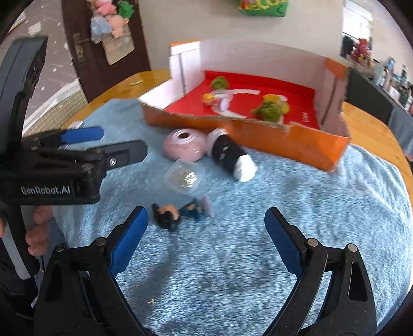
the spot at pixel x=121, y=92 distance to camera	41.1 cm
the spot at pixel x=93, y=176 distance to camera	6.5 cm
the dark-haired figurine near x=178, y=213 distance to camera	13.6 cm
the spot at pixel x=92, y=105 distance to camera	39.1 cm
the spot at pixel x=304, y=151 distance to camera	14.5 cm
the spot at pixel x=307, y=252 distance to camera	6.1 cm
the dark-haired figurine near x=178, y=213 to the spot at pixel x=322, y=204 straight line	14.2 cm
